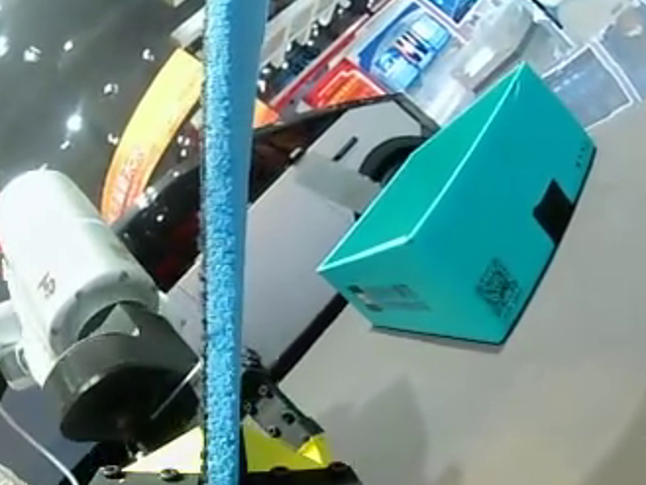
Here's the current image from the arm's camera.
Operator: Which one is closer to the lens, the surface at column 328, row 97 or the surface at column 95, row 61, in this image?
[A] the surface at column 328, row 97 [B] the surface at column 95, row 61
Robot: [B]
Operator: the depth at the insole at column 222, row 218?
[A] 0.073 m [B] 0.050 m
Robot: [A]
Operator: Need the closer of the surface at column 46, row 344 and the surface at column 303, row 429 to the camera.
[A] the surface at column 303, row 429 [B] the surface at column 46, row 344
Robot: [A]
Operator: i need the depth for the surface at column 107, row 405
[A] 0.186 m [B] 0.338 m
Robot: [A]
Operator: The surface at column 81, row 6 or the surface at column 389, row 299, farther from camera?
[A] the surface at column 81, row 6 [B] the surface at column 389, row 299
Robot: [A]
